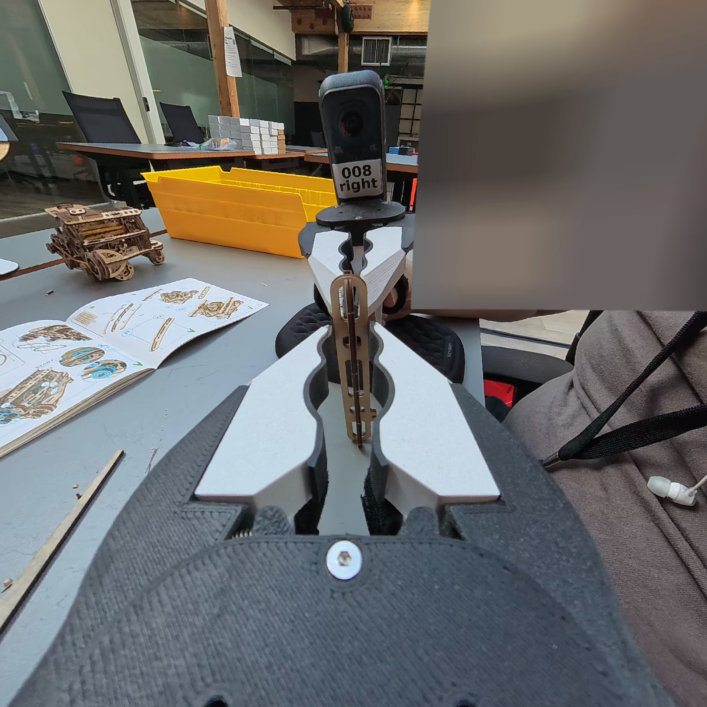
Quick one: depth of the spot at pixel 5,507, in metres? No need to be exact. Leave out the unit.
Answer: 0.16
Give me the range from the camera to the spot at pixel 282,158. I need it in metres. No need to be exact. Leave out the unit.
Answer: 3.20
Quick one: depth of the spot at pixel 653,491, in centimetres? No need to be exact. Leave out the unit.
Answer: 19
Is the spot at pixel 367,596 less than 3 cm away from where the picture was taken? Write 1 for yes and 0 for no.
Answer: 0
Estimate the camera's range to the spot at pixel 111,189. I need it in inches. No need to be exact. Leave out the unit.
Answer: 90
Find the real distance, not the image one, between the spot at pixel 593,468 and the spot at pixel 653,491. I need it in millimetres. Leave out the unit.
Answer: 34
